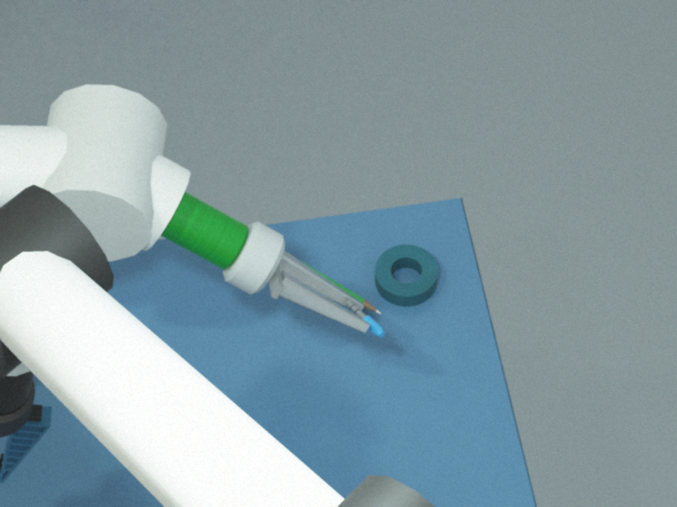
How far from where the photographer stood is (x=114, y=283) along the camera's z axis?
1833 millimetres

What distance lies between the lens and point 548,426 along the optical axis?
274.8 centimetres

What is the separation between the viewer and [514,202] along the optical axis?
9.831 feet

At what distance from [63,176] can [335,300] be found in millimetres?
299

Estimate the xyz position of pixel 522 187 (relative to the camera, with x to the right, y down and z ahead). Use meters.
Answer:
(0.314, -0.112, 3.014)

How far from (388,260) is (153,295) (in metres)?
0.244

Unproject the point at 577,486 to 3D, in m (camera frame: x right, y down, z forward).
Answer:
(0.363, 0.354, 2.688)

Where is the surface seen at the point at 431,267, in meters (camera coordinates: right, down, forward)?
(0.096, 0.014, 1.812)

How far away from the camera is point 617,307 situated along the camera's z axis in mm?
2871

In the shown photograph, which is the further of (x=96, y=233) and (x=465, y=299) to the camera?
(x=465, y=299)

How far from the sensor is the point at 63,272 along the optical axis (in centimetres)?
125.8

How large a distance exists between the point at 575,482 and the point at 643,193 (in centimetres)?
56.9

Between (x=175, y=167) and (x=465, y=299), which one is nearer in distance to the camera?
(x=175, y=167)

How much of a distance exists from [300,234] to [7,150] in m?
0.420

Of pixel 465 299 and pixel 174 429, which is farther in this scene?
pixel 465 299

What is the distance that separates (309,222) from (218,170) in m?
1.197

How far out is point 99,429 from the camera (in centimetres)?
114.5

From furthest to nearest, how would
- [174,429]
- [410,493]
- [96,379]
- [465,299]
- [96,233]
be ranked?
1. [465,299]
2. [96,233]
3. [96,379]
4. [174,429]
5. [410,493]

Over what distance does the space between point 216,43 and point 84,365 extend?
2104 mm

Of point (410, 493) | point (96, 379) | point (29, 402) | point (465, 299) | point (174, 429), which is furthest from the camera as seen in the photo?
point (465, 299)

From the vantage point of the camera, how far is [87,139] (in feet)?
5.071

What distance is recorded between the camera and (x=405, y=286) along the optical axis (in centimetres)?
179.9

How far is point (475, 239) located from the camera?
2955mm
